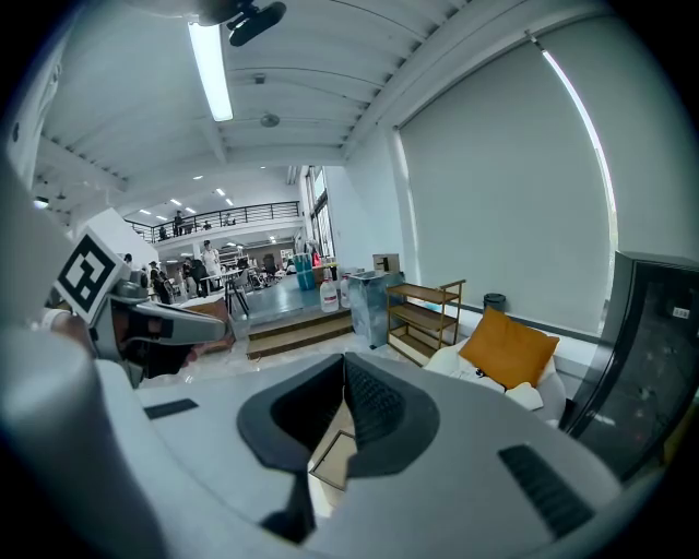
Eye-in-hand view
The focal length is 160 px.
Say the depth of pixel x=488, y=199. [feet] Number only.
3.3
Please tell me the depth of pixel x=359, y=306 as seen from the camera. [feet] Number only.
6.1
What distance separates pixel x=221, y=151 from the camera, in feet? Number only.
5.0
